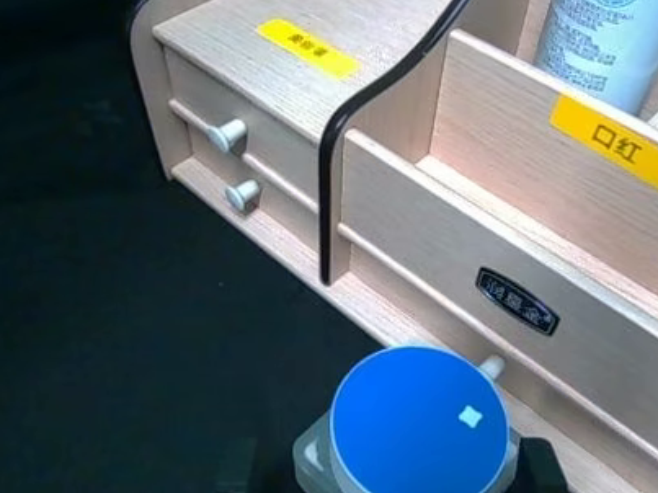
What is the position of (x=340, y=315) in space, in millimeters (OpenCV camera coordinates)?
(5, 30, 279)

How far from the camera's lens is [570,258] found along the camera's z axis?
0.243 metres

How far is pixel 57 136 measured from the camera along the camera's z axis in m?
0.353

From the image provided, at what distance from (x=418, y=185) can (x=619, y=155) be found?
6.9cm

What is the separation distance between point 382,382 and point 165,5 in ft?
0.602

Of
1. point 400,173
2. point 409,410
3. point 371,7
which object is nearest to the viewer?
point 409,410

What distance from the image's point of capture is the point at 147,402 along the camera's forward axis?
253 millimetres

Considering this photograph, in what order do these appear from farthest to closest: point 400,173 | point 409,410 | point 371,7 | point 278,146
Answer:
point 371,7
point 278,146
point 400,173
point 409,410

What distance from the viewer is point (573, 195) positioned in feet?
0.767

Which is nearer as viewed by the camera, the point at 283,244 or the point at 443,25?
the point at 443,25

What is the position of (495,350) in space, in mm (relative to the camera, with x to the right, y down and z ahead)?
(62, 38, 235)

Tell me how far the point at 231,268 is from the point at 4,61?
0.220m

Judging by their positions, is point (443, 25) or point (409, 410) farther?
point (443, 25)

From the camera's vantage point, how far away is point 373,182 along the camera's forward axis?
229mm

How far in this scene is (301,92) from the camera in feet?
0.818

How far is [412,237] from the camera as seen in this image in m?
0.229

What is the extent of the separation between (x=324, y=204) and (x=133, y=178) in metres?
0.129

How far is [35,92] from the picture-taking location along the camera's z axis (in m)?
0.377

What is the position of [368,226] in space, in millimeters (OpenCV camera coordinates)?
(15, -8, 246)

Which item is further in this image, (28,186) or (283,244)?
(28,186)

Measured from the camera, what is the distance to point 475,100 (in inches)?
9.58

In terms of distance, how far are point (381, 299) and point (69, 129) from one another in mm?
201

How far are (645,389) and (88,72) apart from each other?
1.138 feet
